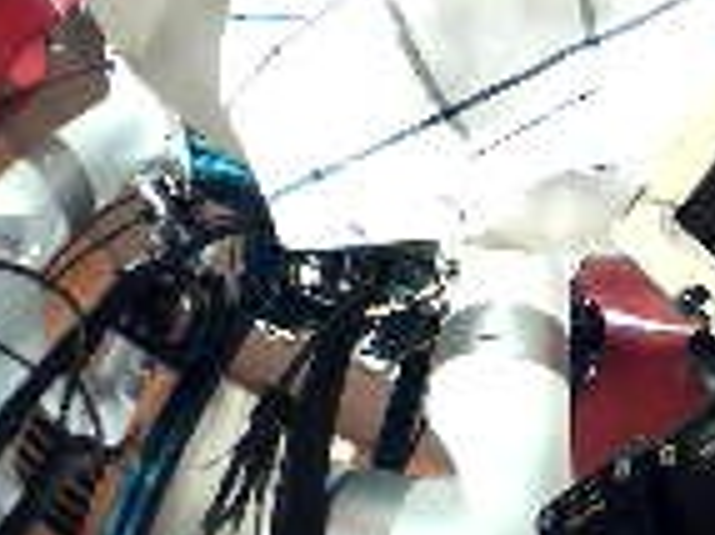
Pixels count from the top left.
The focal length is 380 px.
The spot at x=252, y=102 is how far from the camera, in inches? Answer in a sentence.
The spot at x=252, y=102 has a depth from the camera of 7.5 inches.
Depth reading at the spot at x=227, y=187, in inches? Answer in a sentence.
The spot at x=227, y=187 appears at a camera distance of 19.3 inches.
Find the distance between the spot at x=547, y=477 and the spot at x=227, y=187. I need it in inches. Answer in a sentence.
A string stretched from the spot at x=547, y=477 to the spot at x=227, y=187 would measure 18.1 inches.
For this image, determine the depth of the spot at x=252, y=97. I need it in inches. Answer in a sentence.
The z-distance from the camera to the spot at x=252, y=97 is 7.4 inches.
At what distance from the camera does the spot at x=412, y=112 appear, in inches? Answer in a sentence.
The z-distance from the camera to the spot at x=412, y=112 is 5.3 inches.
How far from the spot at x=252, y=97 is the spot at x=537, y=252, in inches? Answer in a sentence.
As the crow flies, the spot at x=537, y=252 to the spot at x=252, y=97 is 8.8 inches.
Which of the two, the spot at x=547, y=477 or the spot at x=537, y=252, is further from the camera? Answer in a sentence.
Ranking the spot at x=547, y=477 and the spot at x=537, y=252 by depth, the farther comes out as the spot at x=537, y=252.
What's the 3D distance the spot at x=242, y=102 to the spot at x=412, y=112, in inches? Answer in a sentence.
distance from the spot at x=242, y=102 to the spot at x=412, y=112 is roughly 4.2 inches
